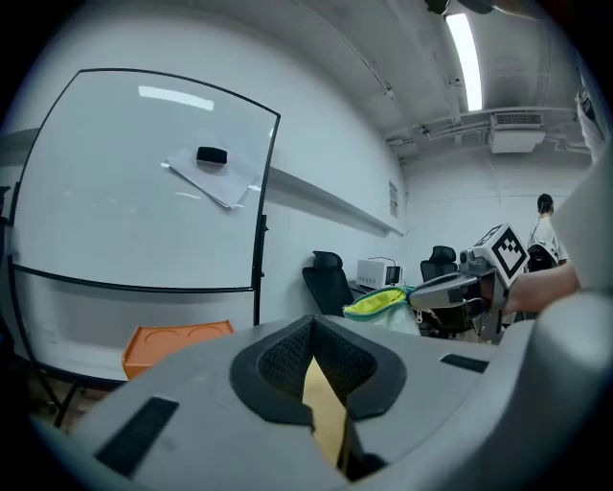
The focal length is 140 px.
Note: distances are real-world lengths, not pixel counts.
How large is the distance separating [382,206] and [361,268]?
100.4 cm

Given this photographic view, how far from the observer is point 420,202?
2280 mm

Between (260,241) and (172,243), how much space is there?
1.066ft

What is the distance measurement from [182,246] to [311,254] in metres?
0.893

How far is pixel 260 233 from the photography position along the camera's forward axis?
0.587 metres

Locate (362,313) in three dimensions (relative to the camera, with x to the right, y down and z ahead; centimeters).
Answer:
(8.7, 10.6, 20.8)

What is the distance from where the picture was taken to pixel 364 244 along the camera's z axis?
1.693 metres

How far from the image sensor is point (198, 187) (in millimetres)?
419

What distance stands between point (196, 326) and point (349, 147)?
1.689 meters

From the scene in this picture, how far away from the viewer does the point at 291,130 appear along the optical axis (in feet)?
2.702

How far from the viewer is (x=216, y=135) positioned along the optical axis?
1.412ft

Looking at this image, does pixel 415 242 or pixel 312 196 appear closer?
pixel 312 196

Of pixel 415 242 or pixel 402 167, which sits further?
pixel 402 167

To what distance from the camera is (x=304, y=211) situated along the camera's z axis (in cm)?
110.5

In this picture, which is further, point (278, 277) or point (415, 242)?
point (415, 242)

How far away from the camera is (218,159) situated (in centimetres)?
43.0

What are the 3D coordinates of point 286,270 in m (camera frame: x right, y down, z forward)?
(-0.146, 0.180, 1.016)

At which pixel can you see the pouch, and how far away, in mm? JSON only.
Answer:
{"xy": [377, 301], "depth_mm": 207}
